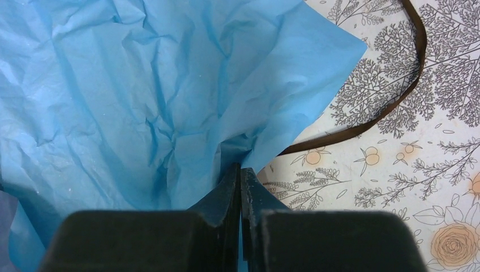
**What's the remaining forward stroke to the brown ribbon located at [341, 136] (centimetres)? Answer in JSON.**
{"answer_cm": 4.3}

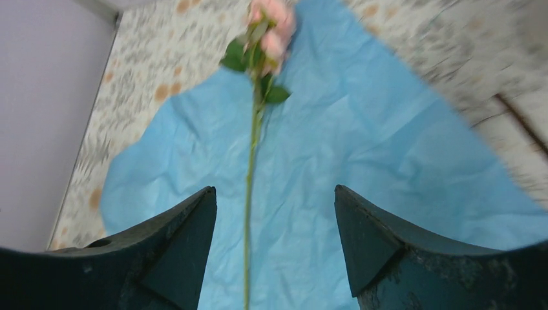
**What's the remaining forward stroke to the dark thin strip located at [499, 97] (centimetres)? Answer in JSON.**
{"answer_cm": 14.7}

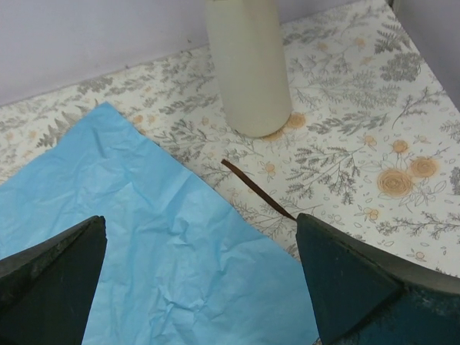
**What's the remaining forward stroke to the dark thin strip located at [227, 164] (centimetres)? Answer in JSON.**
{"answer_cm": 24.4}

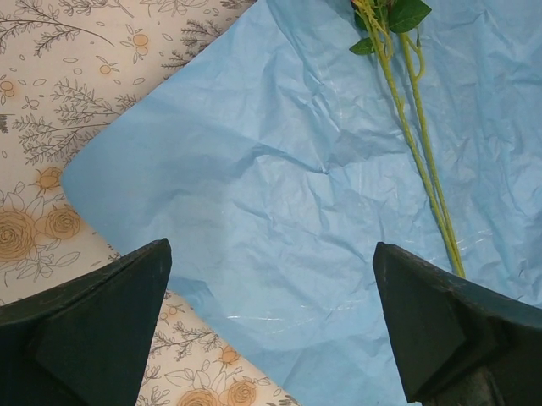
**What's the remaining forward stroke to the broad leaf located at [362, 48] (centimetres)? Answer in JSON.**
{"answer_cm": 28.9}

